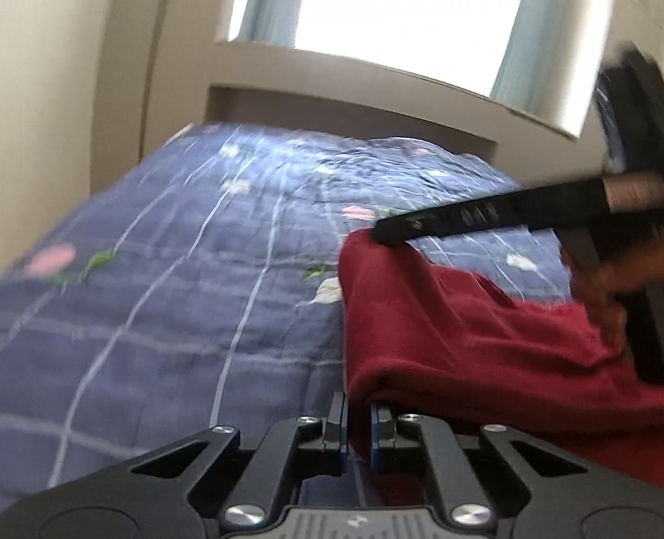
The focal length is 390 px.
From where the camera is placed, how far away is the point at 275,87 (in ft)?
4.96

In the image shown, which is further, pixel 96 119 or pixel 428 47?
pixel 428 47

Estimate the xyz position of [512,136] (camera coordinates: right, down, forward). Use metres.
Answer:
(0.872, -0.678, 1.684)

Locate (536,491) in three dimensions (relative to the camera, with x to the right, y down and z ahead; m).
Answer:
(0.038, 0.041, 0.056)

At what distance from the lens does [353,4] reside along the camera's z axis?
180.4cm

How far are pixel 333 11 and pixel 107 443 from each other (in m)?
2.26

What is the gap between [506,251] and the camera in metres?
0.47

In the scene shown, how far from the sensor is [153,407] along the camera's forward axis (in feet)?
0.51

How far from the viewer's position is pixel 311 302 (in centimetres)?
26.6

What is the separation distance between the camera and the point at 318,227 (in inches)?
15.61

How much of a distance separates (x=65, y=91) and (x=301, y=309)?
1.51 meters

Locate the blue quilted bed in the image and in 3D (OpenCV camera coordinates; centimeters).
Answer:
(157, 283), at (-11.8, 0.7, 24.3)

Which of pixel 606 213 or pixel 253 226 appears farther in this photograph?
pixel 253 226

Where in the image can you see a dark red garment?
(485, 345)

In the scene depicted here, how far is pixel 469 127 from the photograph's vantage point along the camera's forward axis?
5.427 feet

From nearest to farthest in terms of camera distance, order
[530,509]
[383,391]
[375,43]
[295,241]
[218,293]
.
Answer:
[530,509] < [383,391] < [218,293] < [295,241] < [375,43]

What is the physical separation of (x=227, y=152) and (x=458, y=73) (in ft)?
6.07

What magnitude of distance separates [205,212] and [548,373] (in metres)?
0.34

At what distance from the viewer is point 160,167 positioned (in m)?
0.53

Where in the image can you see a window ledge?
(386, 75)
